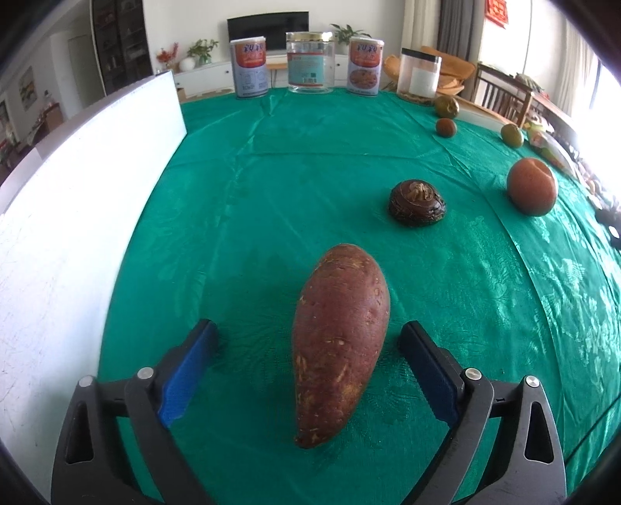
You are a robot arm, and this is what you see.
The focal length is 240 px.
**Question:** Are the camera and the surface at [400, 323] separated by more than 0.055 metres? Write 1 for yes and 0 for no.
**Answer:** 1

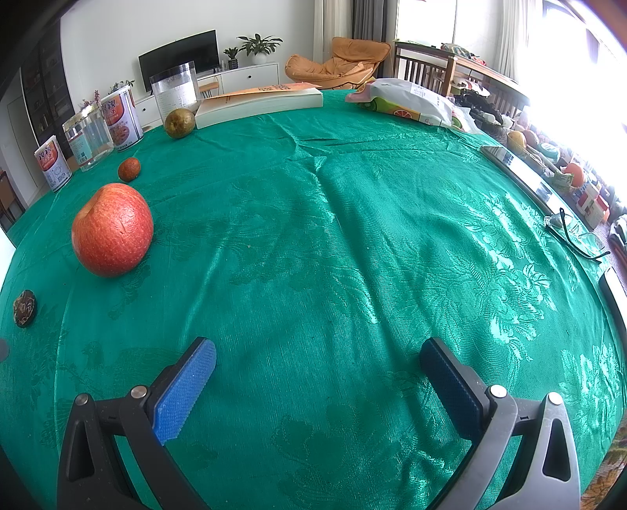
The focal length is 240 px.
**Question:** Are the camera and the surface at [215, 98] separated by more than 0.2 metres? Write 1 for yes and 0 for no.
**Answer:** 1

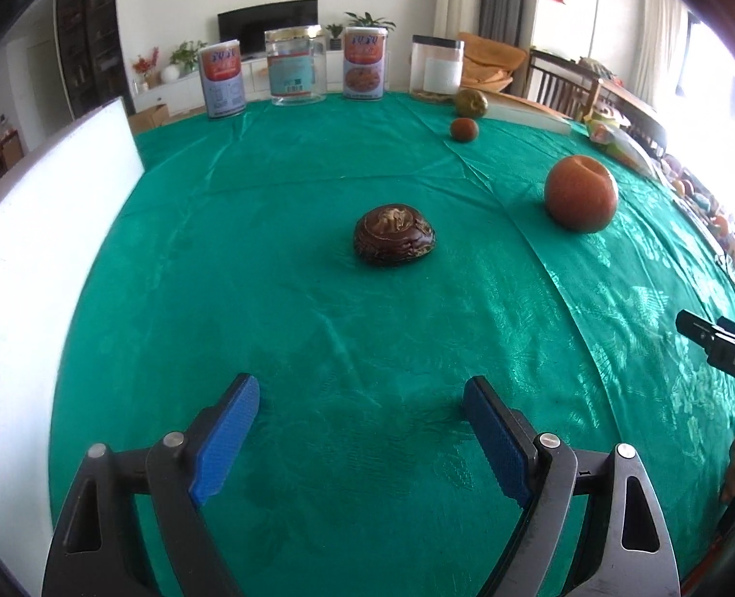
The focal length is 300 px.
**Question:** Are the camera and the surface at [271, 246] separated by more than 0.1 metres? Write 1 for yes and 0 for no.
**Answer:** 1

